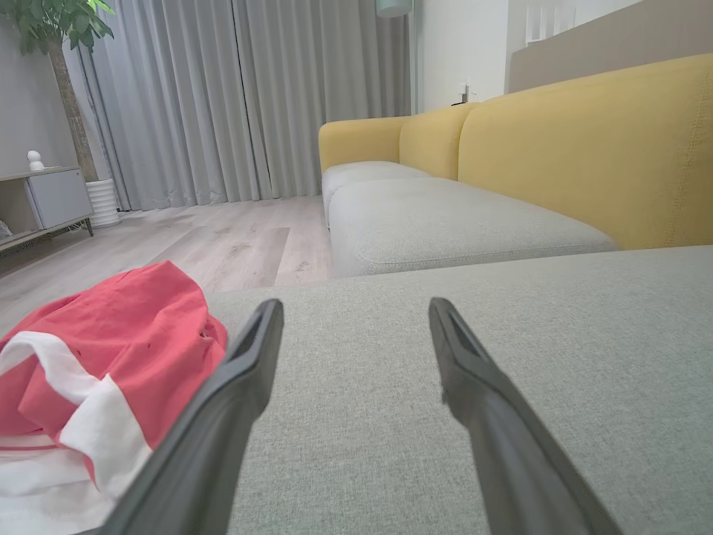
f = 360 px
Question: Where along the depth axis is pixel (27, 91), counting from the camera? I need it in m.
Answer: 2.616 m

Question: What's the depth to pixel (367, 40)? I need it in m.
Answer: 3.511 m

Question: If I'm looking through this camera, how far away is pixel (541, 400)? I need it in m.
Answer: 0.247 m

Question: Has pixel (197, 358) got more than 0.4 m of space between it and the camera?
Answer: No

